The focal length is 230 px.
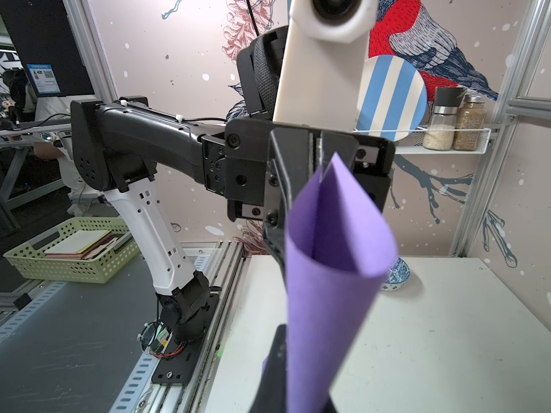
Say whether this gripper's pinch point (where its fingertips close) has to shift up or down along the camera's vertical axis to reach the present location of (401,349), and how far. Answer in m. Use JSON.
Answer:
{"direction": "down", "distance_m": 0.224}

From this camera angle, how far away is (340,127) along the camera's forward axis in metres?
0.139

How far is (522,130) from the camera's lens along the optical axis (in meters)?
0.531

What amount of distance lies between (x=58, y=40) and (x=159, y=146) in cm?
64.0

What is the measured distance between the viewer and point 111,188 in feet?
1.202

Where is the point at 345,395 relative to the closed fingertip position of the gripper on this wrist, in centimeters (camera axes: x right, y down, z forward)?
(11.8, 26.2, 30.9)

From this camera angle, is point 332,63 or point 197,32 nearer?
point 332,63

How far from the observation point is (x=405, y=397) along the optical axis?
0.394m

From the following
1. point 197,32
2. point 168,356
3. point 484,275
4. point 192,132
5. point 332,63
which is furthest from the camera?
point 484,275

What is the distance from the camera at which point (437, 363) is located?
1.421 feet

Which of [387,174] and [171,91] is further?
[171,91]

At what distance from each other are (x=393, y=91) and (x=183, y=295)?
2.089 ft

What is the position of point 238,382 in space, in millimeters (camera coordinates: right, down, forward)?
(-68, 308, 444)

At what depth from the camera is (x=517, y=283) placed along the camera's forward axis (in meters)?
0.554

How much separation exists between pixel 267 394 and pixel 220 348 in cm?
52.0

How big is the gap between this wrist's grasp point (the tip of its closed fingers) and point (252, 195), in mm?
80

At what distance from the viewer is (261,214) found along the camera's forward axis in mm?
162

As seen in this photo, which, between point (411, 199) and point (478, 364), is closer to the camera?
point (478, 364)

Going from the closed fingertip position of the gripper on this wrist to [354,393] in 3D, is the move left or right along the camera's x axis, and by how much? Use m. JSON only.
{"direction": "right", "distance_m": 0.134}

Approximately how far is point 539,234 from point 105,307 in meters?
1.064

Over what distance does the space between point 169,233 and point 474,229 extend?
0.851 m

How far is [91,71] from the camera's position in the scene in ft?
1.961

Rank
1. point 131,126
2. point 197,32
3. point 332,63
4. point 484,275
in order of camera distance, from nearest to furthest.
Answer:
1. point 332,63
2. point 131,126
3. point 197,32
4. point 484,275

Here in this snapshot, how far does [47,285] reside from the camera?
0.695 metres

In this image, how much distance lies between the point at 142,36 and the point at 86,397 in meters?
0.714

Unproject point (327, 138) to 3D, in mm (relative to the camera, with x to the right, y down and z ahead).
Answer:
(27, -32, 115)

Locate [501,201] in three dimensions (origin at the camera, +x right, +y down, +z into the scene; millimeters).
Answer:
(627, -12, 597)
